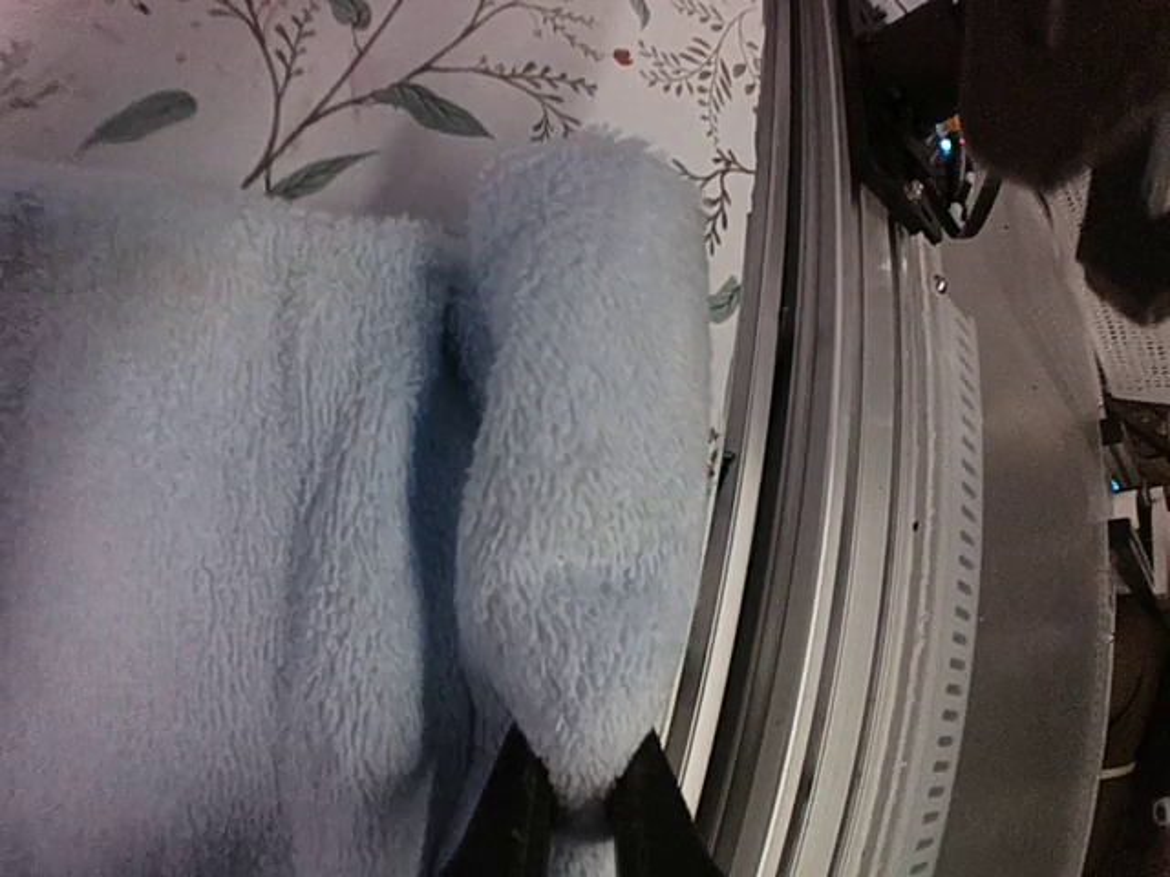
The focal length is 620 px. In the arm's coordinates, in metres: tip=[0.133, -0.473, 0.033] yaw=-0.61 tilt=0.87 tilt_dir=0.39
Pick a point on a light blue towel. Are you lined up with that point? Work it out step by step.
Light blue towel: pixel (262, 589)
Spot straight below the gripper: (513, 718)
Error right in the picture ≈ -0.050 m
Error up in the picture ≈ 0.025 m
Picture right, in the arm's axes = (cos(yaw), sin(yaw)) = (cos(-0.61), sin(-0.61)) = (0.820, -0.573)
Picture up, in the arm's axes = (-sin(yaw), cos(yaw)) = (0.573, 0.820)
Move = error right × picture right + error up × picture up = -0.050 × (0.820, -0.573) + 0.025 × (0.573, 0.820) = (-0.027, 0.049) m
Goal = tip + move = (0.133, -0.473) + (-0.027, 0.049) = (0.106, -0.424) m
Distance to move = √((-0.027)² + 0.049²) = 0.056 m
Lined up (within 0.02 m)? 0.056 ≥ 0.02, so no
